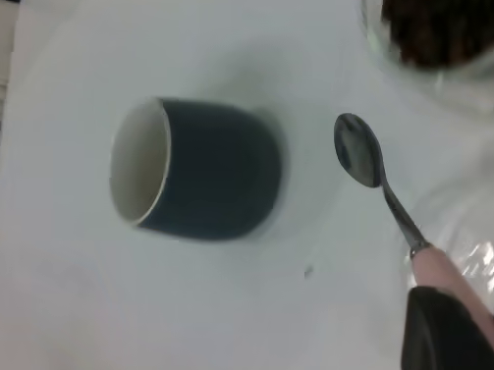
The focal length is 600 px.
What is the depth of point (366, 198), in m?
0.338
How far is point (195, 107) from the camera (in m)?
0.370
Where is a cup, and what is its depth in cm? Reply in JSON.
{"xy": [196, 166], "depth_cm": 35.1}
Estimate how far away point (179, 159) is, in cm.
34.4
